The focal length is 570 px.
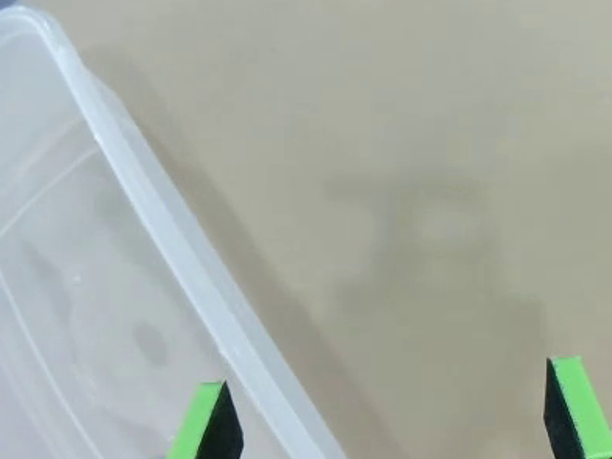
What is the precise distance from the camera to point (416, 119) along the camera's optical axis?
0.293m

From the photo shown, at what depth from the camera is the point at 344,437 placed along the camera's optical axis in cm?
29.7

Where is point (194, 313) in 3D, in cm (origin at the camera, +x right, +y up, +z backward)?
(-6.4, -4.7, -31.4)

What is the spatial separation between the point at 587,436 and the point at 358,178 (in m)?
0.213

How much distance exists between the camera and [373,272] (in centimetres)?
29.6

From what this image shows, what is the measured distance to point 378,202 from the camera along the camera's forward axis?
29.6 cm

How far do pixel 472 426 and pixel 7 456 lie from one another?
0.305m

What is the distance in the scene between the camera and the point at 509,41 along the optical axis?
0.284 m

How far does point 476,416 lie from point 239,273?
0.494 ft

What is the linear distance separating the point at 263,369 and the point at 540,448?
0.567 feet

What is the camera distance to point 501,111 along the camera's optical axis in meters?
0.284

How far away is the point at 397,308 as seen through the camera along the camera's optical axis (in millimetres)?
293

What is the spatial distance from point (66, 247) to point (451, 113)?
242 millimetres

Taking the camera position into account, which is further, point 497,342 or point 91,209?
point 91,209

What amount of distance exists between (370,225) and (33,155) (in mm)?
221

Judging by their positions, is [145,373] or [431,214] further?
[145,373]

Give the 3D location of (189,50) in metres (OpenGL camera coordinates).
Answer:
(-0.070, 0.104, -0.319)

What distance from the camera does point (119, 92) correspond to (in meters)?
0.326

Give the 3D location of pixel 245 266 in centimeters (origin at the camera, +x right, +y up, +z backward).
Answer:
(-3.3, -2.0, -30.9)

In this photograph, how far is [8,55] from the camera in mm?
257

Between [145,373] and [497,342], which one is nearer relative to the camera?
[497,342]
